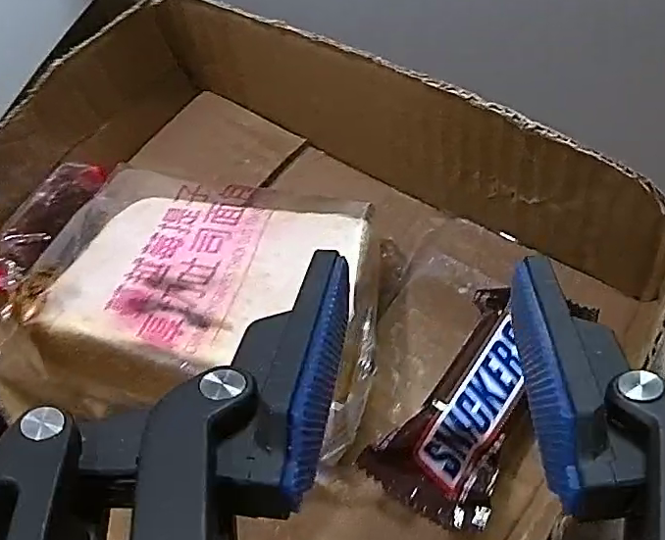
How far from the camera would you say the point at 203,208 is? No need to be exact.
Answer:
Roughly 8 inches
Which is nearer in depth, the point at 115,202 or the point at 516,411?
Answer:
The point at 516,411
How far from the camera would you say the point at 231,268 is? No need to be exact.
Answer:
Roughly 8 inches
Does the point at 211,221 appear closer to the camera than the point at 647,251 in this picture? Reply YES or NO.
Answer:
NO
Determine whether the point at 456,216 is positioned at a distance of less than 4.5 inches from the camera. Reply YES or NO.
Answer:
NO
